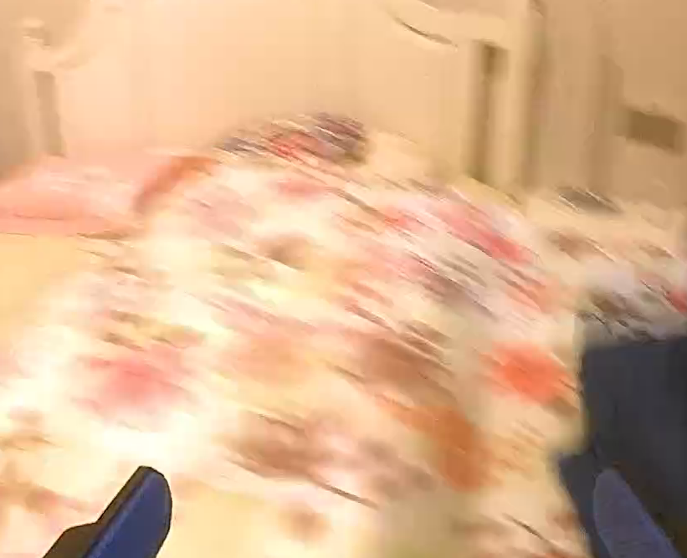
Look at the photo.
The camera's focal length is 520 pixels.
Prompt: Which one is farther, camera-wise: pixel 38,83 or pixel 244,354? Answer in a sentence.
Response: Ranking pixel 38,83 and pixel 244,354 by depth, the farther comes out as pixel 38,83.

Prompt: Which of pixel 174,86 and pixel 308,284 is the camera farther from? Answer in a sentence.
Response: Of the two, pixel 174,86 and pixel 308,284, the farther is pixel 174,86.

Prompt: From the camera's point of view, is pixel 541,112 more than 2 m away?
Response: nope

